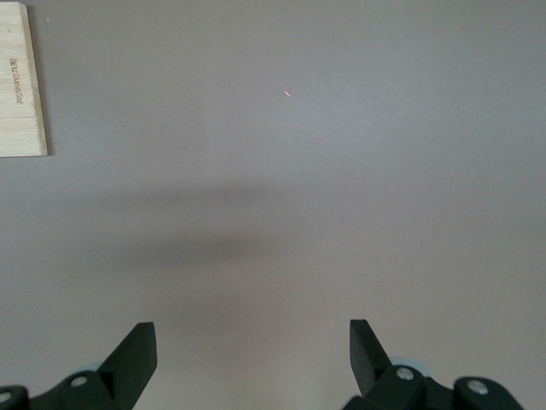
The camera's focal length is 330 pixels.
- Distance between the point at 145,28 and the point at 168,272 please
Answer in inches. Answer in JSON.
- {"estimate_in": 16.5}
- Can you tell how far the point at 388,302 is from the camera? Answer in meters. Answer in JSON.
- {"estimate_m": 0.607}
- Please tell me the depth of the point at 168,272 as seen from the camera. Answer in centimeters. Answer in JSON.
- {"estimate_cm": 60.4}
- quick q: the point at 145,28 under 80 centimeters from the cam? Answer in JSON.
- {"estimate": true}
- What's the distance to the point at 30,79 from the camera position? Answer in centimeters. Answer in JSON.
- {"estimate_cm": 53.8}
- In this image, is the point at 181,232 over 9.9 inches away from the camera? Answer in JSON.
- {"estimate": true}
